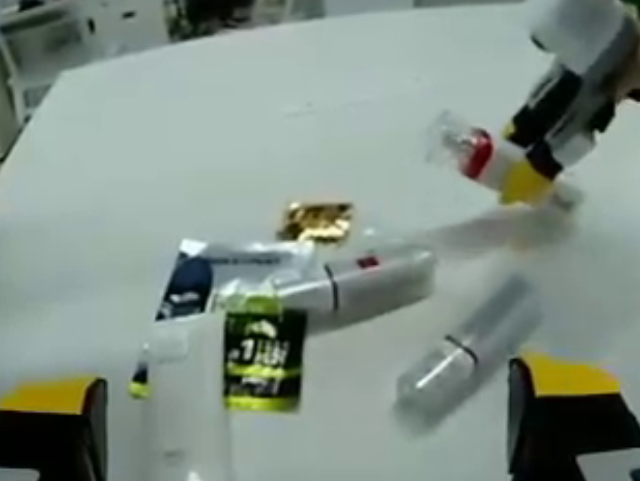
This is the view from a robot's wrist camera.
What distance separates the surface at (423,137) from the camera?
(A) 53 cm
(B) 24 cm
(A)
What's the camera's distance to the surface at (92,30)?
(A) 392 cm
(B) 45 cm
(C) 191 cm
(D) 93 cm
(C)
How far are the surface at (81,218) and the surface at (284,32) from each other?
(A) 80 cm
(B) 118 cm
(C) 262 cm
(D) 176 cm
(A)
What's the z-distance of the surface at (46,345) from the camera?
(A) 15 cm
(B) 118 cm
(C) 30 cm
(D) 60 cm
(C)
